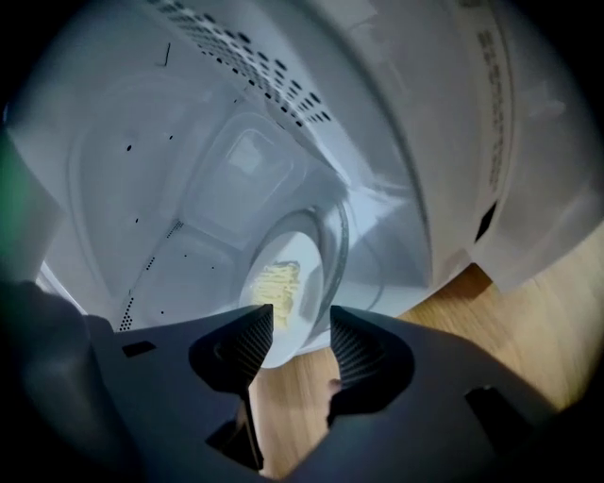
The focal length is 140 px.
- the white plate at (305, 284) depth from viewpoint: 137 millimeters
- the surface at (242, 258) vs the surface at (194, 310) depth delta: 100 millimeters
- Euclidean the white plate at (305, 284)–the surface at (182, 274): 221 millimeters
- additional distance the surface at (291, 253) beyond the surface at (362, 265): 67 millimeters
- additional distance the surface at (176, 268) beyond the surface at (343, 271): 80 millimeters
